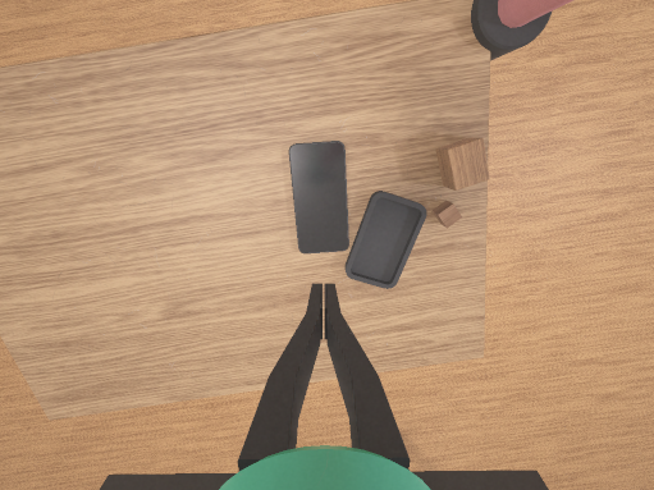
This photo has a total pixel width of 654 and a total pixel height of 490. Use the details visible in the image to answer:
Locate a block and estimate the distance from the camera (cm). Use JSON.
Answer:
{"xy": [447, 214], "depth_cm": 43.5}

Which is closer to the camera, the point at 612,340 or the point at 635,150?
the point at 635,150

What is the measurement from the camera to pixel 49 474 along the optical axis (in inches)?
67.66

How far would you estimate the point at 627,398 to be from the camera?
1697 mm

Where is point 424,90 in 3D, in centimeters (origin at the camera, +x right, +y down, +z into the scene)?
(12.6, -20.1, 40.6)

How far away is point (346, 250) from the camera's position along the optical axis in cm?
47.4

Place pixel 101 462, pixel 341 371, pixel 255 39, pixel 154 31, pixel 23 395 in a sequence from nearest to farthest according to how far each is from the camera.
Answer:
pixel 341 371 → pixel 255 39 → pixel 154 31 → pixel 23 395 → pixel 101 462

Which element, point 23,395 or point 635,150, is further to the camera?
point 23,395

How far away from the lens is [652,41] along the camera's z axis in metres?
1.14

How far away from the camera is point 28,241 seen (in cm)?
45.1

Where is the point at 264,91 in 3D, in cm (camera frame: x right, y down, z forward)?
(-8.1, -19.7, 40.0)

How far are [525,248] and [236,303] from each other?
4.467 feet

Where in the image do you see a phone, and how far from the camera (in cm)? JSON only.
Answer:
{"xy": [320, 196], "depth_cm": 43.8}

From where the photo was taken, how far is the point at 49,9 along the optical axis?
1.04m

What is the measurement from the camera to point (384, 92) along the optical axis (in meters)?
0.41

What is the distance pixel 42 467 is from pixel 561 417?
9.391 feet

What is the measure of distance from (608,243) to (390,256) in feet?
4.85

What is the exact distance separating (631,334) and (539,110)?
124.6cm

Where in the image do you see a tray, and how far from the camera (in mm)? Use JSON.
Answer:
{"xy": [384, 239], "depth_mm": 468}

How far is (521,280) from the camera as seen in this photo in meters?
1.44
